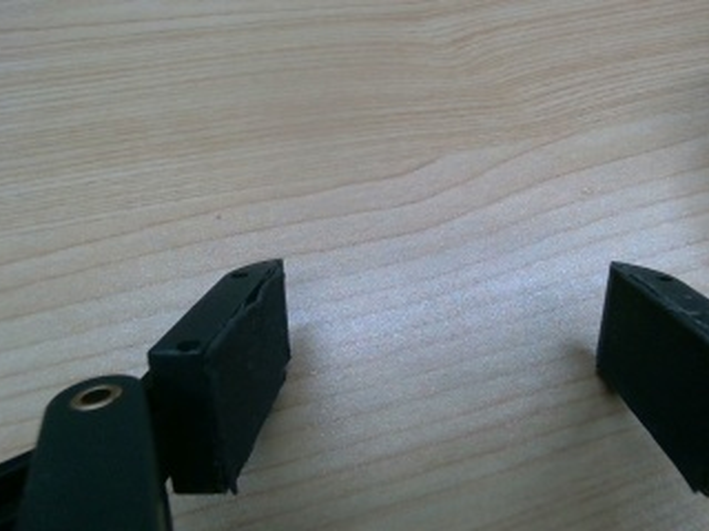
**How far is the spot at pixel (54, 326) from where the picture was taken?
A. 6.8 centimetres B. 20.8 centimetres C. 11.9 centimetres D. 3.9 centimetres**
C

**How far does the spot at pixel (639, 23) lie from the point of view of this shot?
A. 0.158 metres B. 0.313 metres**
A

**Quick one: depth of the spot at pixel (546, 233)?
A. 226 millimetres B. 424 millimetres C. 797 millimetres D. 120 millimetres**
D

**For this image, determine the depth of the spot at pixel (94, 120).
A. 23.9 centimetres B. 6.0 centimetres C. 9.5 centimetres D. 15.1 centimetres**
D

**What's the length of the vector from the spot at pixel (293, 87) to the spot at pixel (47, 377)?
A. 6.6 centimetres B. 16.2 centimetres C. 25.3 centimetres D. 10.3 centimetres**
D

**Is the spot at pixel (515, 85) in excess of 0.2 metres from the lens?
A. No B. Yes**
A

